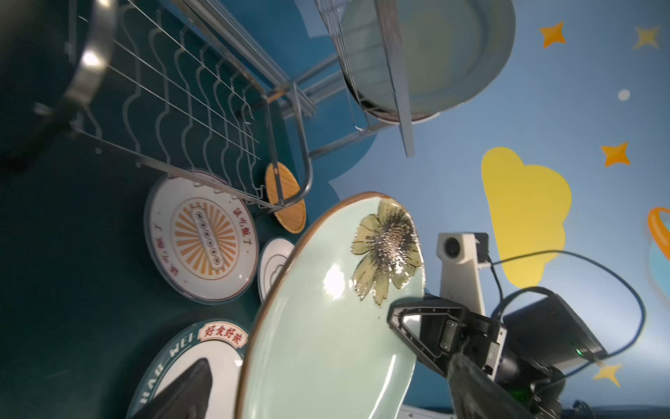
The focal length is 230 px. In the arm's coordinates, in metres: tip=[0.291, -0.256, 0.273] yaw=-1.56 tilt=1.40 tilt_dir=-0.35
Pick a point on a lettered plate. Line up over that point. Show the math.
Lettered plate: pixel (199, 223)
Where the gripper would land: (269, 377)
Gap right in the picture ≈ 0.056 m, after correcting for the viewing angle (in raw pixels, the point is left of the landing spot)
Gap up in the picture ≈ 0.219 m
Picture right, in the arm's axes = (cos(yaw), sin(yaw)) = (cos(-1.56), sin(-1.56)) = (0.011, -1.000)
Picture up, in the arm's axes = (-sin(yaw), cos(yaw)) = (1.000, 0.011)
Move = gap right * picture right + gap up * picture up = 0.056 * (0.011, -1.000) + 0.219 * (1.000, 0.011) = (0.220, -0.054) m
Goal = tip + move = (0.291, -0.256) + (0.220, -0.054) = (0.511, -0.310) m
Distance to move = sqrt(0.220^2 + (-0.054)^2) = 0.227 m
Lined up to begin with (within 0.02 m)? 0.227 >= 0.02, so no
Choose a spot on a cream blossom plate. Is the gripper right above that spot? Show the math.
Cream blossom plate: pixel (329, 364)
Where the gripper would land: (269, 377)
Gap right in the picture ≈ 0.058 m
Gap up in the picture ≈ 0.017 m
Picture right, in the arm's axes = (cos(yaw), sin(yaw)) = (cos(-1.56), sin(-1.56)) = (0.011, -1.000)
Picture up, in the arm's axes = (-sin(yaw), cos(yaw)) = (1.000, 0.011)
Move = gap right * picture right + gap up * picture up = 0.058 * (0.011, -1.000) + 0.017 * (1.000, 0.011) = (0.018, -0.058) m
Goal = tip + move = (0.291, -0.256) + (0.018, -0.058) = (0.309, -0.314) m
Distance to move = sqrt(0.018^2 + (-0.058)^2) = 0.061 m
Lined up (within 0.02 m)? 0.061 >= 0.02, so no
